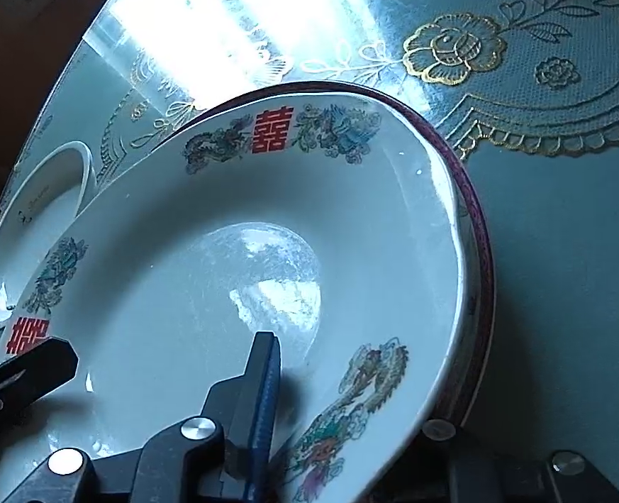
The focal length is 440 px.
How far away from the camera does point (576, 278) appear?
5.06 inches

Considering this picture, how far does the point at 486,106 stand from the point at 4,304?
1.153 feet

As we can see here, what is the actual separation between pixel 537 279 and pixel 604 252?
0.027 meters

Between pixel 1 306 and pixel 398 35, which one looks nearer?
pixel 398 35

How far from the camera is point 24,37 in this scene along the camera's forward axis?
57.87 inches

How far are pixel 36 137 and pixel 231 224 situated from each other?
16.41 inches

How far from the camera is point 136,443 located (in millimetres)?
142

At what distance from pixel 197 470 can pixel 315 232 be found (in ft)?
0.291

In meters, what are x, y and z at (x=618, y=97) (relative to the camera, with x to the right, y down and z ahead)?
(0.132, -0.064, 0.144)

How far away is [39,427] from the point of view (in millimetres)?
153

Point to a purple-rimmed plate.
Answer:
(476,244)

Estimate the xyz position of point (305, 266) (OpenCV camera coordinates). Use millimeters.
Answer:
(-1, 5, 145)

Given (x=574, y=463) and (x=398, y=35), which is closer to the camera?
(x=574, y=463)

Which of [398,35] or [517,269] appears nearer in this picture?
[517,269]

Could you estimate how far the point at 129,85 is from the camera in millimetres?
360

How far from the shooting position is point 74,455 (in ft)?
0.230

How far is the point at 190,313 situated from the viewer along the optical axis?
163mm

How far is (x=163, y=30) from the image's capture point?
0.387 meters
